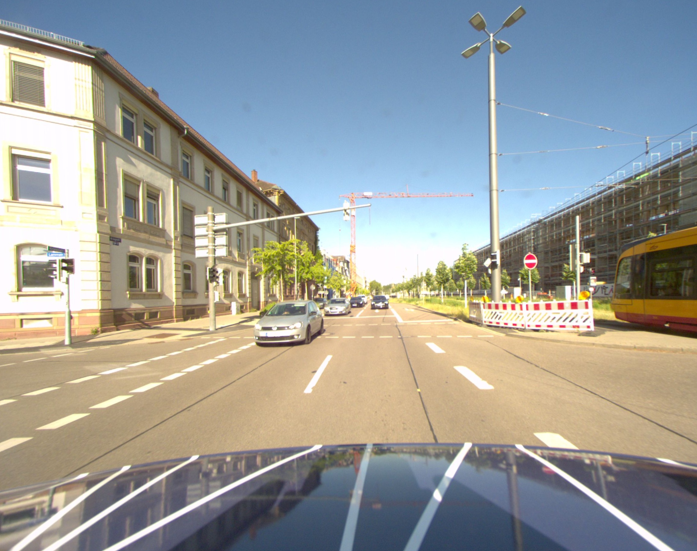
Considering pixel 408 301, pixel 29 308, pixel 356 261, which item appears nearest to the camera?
pixel 29 308

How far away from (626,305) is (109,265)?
71.1ft

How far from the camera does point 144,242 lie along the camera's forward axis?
1632 cm

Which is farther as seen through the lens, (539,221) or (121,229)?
(539,221)

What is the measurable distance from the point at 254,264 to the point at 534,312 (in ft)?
84.2

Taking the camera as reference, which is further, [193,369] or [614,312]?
[614,312]

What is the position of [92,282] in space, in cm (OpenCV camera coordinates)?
(-1103, 34, 1355)

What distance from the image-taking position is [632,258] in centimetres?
983

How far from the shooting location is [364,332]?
514 inches

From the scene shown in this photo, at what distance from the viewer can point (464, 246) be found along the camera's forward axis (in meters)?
24.5

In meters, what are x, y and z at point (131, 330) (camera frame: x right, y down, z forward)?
(-10.65, 2.77, 15.10)

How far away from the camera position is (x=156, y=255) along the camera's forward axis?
17.2 meters

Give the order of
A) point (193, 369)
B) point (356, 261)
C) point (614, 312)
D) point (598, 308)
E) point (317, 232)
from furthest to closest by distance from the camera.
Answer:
point (356, 261) → point (317, 232) → point (598, 308) → point (614, 312) → point (193, 369)

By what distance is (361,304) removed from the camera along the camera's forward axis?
36792mm

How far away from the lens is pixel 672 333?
8126 mm

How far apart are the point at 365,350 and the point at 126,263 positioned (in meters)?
13.3

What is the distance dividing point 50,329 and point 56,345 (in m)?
1.66

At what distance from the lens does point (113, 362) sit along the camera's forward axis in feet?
28.1

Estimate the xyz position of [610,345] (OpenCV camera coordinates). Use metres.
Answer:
(6.96, 1.85, 7.06)

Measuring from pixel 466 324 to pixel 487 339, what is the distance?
4.53m

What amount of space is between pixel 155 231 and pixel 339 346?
13.6 m

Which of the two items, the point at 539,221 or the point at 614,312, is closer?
the point at 614,312

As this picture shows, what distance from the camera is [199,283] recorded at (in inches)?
830
